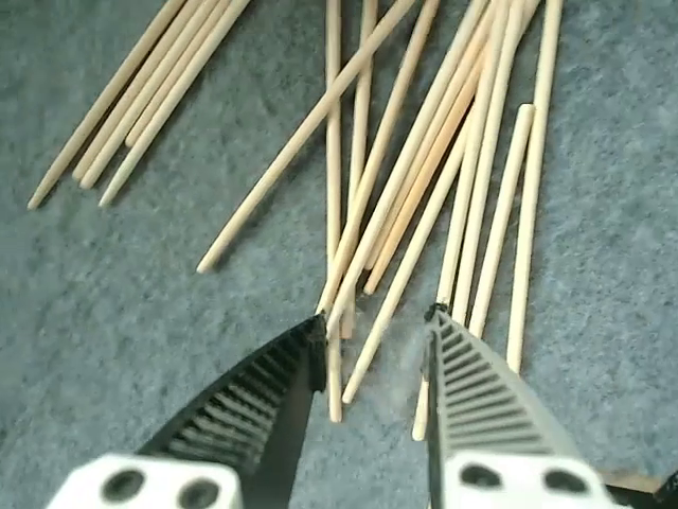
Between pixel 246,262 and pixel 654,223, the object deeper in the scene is pixel 246,262.
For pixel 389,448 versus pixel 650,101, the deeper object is pixel 389,448.
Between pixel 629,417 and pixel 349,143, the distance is 17 centimetres.
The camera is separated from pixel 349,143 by 21 centimetres.
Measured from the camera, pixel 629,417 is 20 centimetres away.
